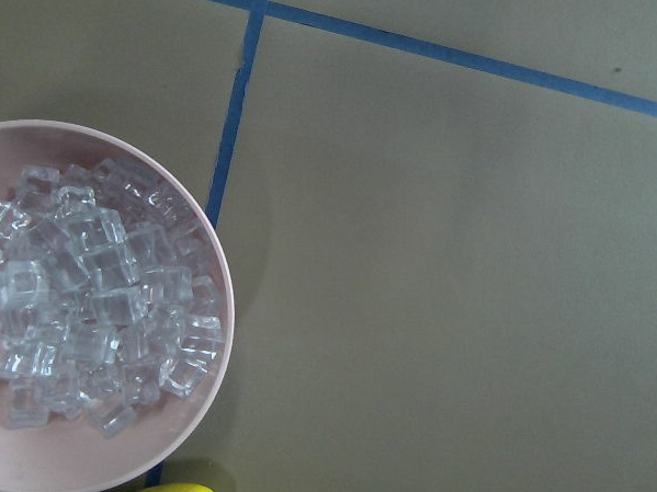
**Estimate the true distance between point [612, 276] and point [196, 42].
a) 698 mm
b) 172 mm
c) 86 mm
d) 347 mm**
d)

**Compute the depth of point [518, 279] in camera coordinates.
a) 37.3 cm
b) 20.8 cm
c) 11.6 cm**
a)

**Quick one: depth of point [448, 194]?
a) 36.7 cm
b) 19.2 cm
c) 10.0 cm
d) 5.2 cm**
a)

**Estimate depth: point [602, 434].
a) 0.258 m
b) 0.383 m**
b)

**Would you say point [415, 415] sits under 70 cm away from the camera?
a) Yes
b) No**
a)

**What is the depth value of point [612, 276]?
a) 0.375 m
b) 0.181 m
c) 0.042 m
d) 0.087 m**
a)

